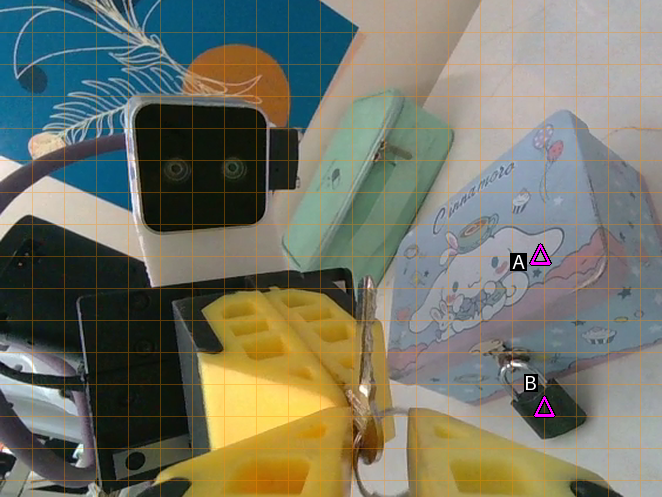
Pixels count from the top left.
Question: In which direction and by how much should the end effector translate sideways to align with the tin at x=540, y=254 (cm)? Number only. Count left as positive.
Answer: -8.5

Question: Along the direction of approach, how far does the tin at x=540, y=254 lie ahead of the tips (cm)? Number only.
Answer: 15.1

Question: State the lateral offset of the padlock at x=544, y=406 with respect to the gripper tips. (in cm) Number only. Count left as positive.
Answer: -9.6

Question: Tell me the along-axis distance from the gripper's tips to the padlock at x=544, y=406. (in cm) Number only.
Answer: 13.1

